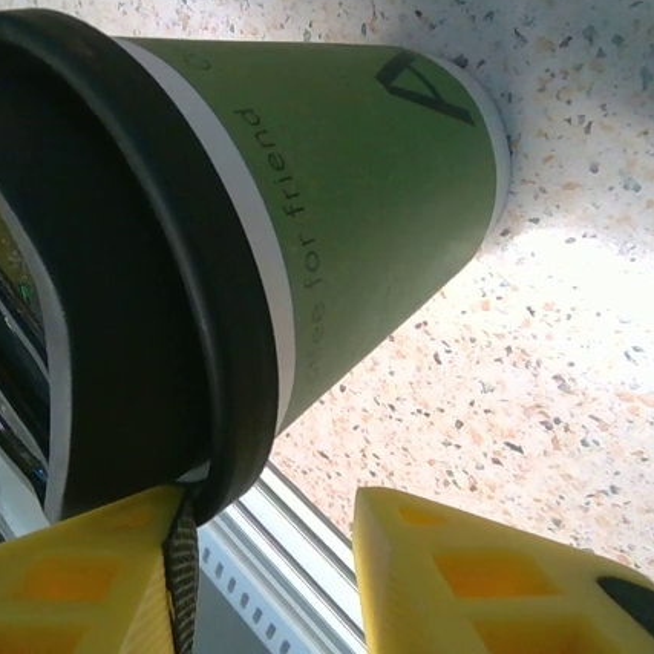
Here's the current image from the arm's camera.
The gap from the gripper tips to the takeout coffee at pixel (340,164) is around 56 millimetres.
